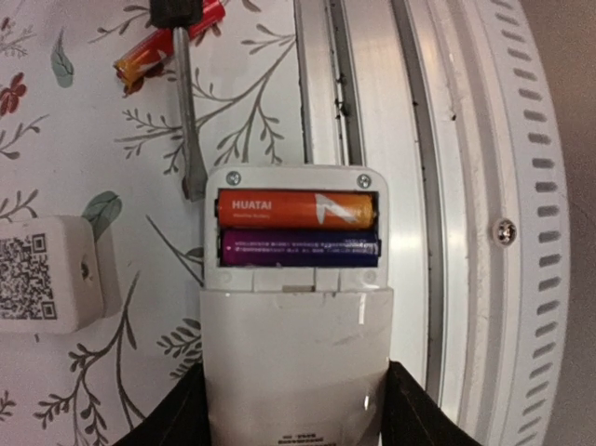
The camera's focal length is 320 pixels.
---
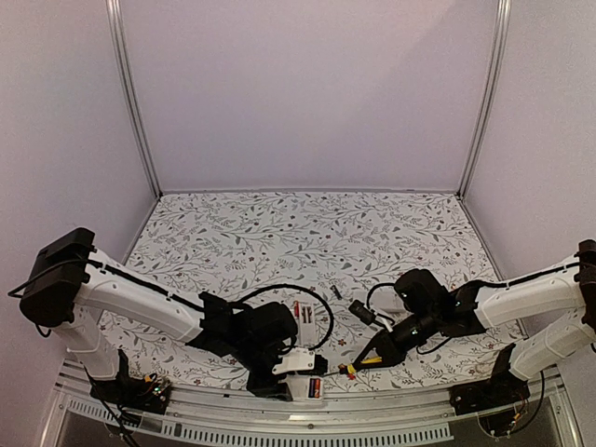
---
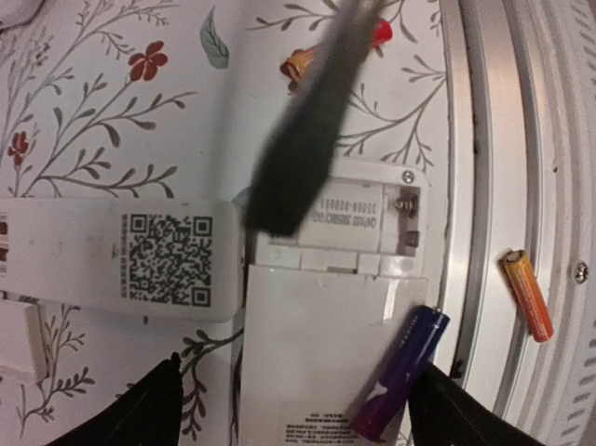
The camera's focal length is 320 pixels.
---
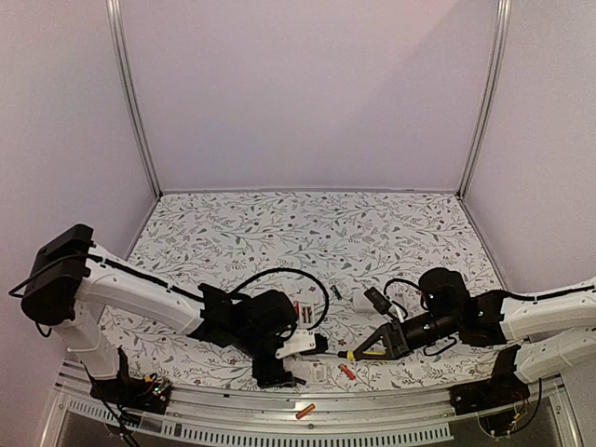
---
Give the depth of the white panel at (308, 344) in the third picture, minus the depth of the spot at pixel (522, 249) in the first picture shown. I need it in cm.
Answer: -2.2 centimetres
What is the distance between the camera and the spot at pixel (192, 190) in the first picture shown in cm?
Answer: 9.7 centimetres
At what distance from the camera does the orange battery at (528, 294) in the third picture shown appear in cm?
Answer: 9.9 centimetres
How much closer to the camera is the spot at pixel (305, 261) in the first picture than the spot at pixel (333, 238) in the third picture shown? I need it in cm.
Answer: 2.2 centimetres
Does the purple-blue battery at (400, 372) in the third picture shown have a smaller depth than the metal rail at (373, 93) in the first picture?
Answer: yes
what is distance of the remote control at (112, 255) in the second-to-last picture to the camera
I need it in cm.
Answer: 8.3 centimetres
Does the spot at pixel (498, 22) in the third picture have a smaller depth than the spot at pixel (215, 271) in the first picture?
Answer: no
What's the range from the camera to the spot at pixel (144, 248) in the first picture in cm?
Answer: 9.5 centimetres
